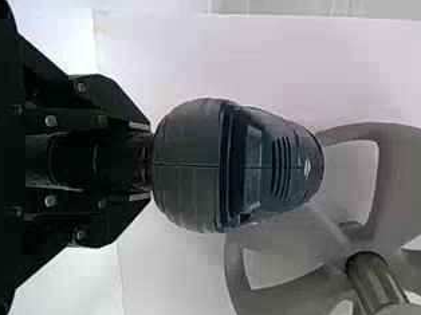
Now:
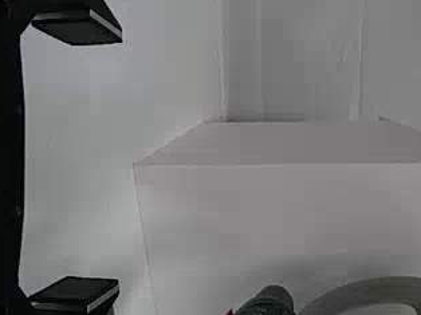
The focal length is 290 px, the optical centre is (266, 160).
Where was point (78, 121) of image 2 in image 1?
out of view
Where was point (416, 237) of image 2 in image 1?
[385, 106]
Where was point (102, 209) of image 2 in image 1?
[50, 24]
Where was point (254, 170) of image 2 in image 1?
[219, 20]
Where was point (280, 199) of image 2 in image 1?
[246, 54]
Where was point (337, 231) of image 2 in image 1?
[303, 94]
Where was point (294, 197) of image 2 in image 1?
[260, 53]
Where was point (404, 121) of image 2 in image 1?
hidden
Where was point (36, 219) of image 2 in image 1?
out of view
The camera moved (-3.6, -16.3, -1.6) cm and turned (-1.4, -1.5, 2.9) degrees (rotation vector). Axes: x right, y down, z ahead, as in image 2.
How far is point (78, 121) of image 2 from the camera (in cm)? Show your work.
Same point in image 1: out of view, so can't triangulate
Estimated depth: about 24.2 cm
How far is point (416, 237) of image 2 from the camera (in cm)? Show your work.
Same point in image 1: (385, 106)
Lens distortion: small
With the camera's turn undone = (385, 106) rotated by (1.4, 1.5, -2.9) degrees = (391, 92)
Disparity in y = 92 - 237 = -145 px
Pixels from centre = 92 - 160 = -68 px
Depth = (focal length * move down - pixels from centre * move ahead) / disparity = (290 * (-16.3) - (-68) * (-1.6)) / (-145) = (-4727 - 108.8) / (-145) = -4835.8 / (-145) = 33.4 cm
